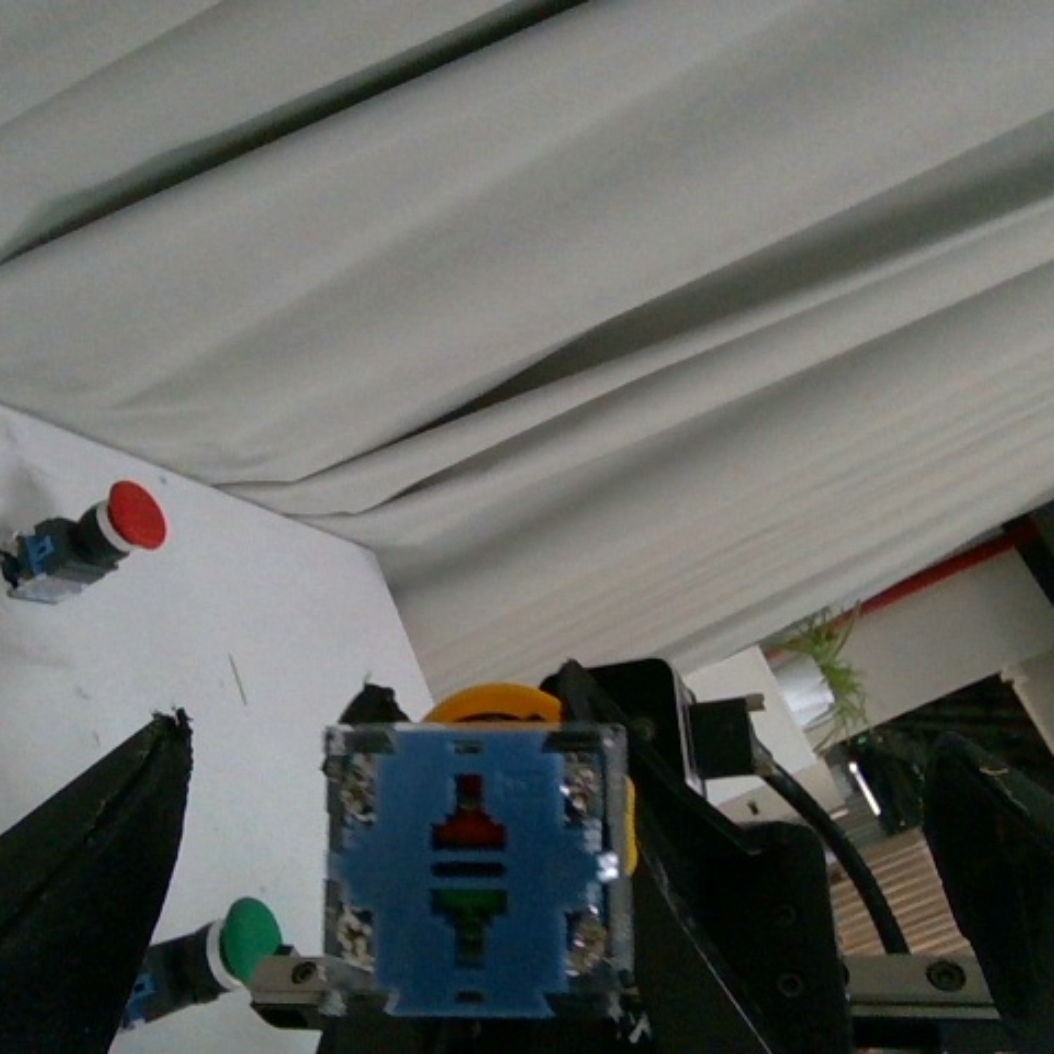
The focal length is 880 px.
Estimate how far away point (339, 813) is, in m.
0.09
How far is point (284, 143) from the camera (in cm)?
36.2
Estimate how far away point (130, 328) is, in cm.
44.7
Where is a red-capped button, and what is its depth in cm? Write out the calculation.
Location: (93, 530)
Opposite edges: (8, 583), (158, 506)
Apparent size = √((158 − 8)² + (583 − 506)²) = 169 px
Real size ≈ 8.3 cm
Distance = focal length × real size / apparent size = 880 × 8.3 / 169 = 43.2 cm
